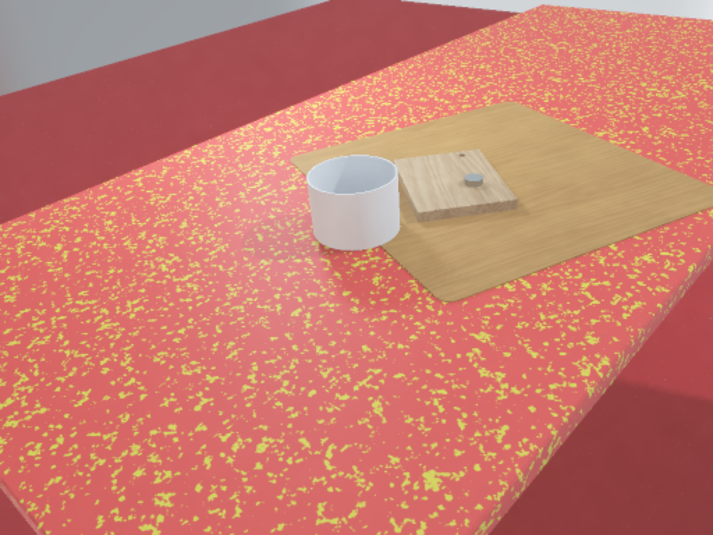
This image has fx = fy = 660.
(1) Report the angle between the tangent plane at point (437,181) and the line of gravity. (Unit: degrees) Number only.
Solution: 90
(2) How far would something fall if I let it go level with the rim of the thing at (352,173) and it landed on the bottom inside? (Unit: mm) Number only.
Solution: 65
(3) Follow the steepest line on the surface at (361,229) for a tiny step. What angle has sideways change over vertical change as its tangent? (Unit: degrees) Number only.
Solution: 0
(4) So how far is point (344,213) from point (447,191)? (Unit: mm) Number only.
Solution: 160
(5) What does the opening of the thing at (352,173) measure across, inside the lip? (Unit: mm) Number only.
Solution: 98
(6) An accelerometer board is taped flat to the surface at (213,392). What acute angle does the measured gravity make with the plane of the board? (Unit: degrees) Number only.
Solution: 90
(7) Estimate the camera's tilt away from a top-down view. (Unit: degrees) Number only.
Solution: 57
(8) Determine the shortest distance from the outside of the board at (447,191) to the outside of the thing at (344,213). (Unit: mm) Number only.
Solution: 21
